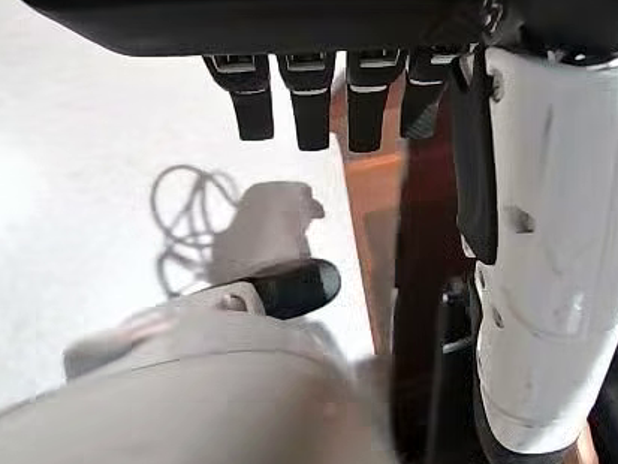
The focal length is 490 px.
### please estimate depth for the spot at pixel 267,252
Use cm.
The camera is 61.7 cm from the spot at pixel 267,252.

### How far does the camera sit from the spot at pixel 5,388 in cm?
Estimated at 60.7 cm.

### How far is the spot at pixel 379,389 from where the picture was taken in cm?
Looks like 62.8 cm.

### Please report the distance between the lens and the spot at pixel 355,356. Use cm.
Estimated at 62.4 cm.

### distance camera the spot at pixel 44,340
Use cm.
About 60.5 cm.

### Depth to the spot at pixel 0,48, please. Use cm.
Its depth is about 60.5 cm.

### How far apart are the spot at pixel 0,48 and the spot at pixel 95,72 in real space, point to point in cm?
My estimate is 11.4 cm.

### At what distance from the camera does the spot at pixel 95,72 appear in cm?
Estimated at 61.7 cm.

